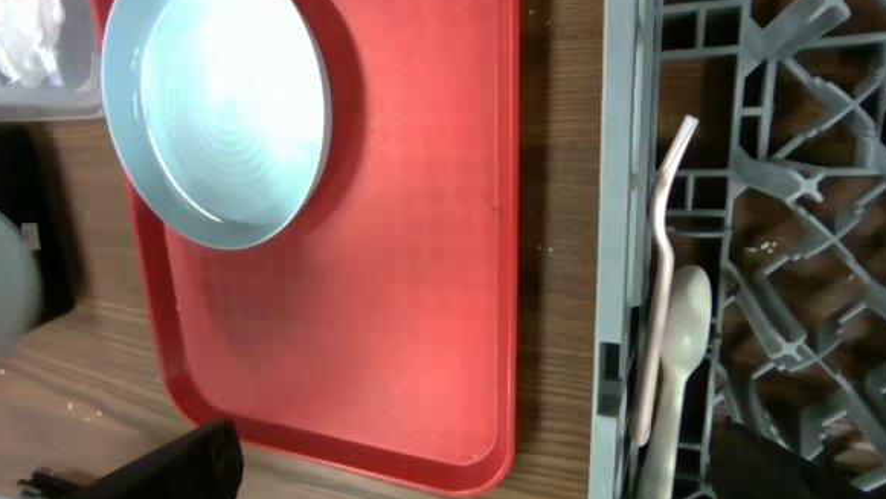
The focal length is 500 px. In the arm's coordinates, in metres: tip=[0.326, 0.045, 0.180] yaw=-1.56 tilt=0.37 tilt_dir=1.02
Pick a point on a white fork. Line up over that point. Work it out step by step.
White fork: pixel (662, 281)
Spot straight below the gripper: (588, 251)
Gap right in the picture ≈ 0.037 m
Gap up in the picture ≈ -0.001 m
Picture right, in the arm's axes = (cos(yaw), sin(yaw)) = (cos(-1.56), sin(-1.56)) = (0.011, -1.000)
Picture up, in the arm's axes = (-sin(yaw), cos(yaw)) = (1.000, 0.011)
Move = gap right × picture right + gap up × picture up = 0.037 × (0.011, -1.000) + (-0.001) × (1.000, 0.011) = (-0.001, -0.037) m
Goal = tip + move = (0.326, 0.045) + (-0.001, -0.037) = (0.325, 0.008) m
Distance to move = √((-0.001)² + (-0.037)²) = 0.037 m
Lined up already (within 0.02 m)? 0.037 ≥ 0.02, so no
